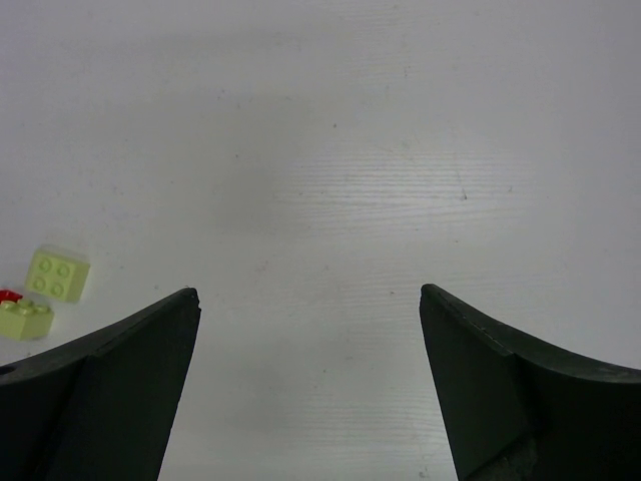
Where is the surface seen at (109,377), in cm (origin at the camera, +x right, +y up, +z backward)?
(-4.7, -3.0, -8.7)

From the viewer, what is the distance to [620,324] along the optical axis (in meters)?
0.314

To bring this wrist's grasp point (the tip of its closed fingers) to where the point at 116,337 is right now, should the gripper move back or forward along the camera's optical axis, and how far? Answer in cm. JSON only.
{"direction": "back", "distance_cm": 5.4}

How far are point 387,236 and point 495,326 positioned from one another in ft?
0.750

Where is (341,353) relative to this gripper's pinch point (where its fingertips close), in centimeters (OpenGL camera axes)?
(2.0, -7.0, -17.4)

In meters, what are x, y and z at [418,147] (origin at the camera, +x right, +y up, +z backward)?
(0.080, 0.080, -0.330)

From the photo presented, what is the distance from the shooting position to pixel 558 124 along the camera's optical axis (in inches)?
12.84

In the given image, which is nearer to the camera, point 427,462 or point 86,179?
point 427,462

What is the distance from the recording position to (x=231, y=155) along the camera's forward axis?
33.7cm

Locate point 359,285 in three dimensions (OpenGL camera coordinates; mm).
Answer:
(30, -34, -326)

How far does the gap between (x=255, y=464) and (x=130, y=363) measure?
27.1 cm

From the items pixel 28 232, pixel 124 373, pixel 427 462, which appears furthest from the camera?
pixel 28 232

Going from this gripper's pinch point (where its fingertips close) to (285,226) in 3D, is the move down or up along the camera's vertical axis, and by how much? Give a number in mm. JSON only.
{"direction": "up", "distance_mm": 33}

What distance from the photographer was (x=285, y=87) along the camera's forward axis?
33.8 centimetres

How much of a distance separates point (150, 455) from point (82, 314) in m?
0.278

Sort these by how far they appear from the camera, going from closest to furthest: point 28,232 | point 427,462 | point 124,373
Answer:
1. point 124,373
2. point 427,462
3. point 28,232

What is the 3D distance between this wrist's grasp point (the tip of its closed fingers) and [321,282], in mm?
178

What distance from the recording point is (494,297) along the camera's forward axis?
32.0 centimetres

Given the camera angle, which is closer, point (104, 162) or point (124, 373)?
point (124, 373)

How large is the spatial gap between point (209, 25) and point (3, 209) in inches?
9.57

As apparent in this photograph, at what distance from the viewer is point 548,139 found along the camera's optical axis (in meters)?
0.326

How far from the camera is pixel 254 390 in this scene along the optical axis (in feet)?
1.065

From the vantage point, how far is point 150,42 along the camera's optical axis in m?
0.346

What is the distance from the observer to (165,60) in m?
0.345

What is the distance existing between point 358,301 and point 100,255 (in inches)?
8.78

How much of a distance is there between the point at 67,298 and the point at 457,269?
0.319 metres

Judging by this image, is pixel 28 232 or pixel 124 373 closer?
pixel 124 373
